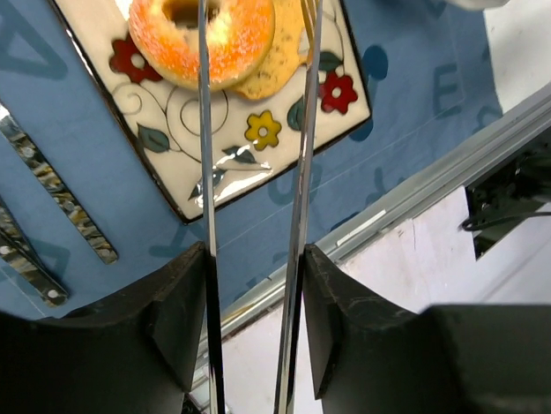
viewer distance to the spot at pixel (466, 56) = 0.402 metres.
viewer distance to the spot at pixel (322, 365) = 0.093 metres.
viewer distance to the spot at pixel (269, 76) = 0.274 metres.
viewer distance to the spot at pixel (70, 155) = 0.253 metres.
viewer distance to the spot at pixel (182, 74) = 0.235 metres.
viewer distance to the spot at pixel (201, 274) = 0.132 metres.
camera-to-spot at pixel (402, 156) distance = 0.391 metres.
